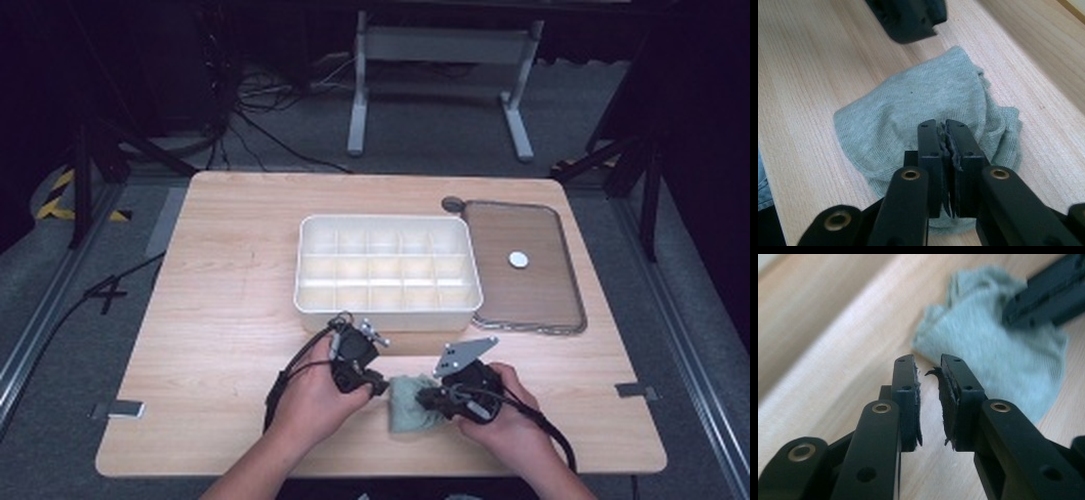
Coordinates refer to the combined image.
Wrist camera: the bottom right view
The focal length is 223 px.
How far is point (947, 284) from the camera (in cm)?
14.4
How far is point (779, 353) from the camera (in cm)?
11.3
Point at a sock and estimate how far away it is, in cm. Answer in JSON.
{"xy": [996, 357], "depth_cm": 10.7}
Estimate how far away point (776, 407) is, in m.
0.109
